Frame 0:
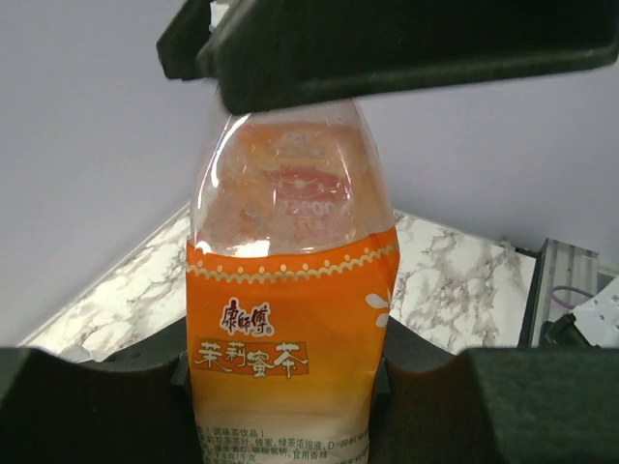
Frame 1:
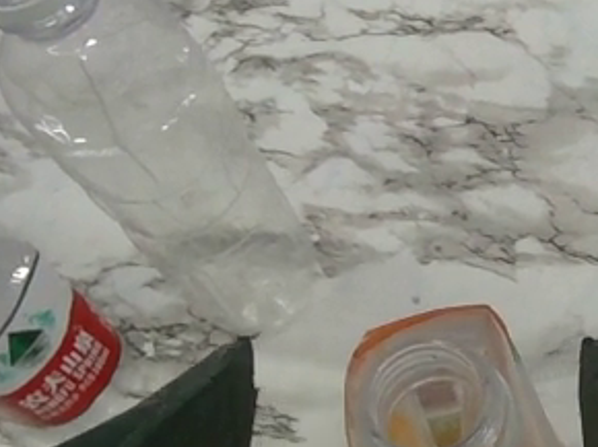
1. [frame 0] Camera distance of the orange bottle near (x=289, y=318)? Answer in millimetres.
70
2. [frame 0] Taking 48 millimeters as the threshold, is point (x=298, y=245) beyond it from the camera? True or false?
true
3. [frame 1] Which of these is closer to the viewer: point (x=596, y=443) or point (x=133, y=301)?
point (x=596, y=443)
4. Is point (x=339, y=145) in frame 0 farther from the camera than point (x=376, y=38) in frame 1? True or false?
false
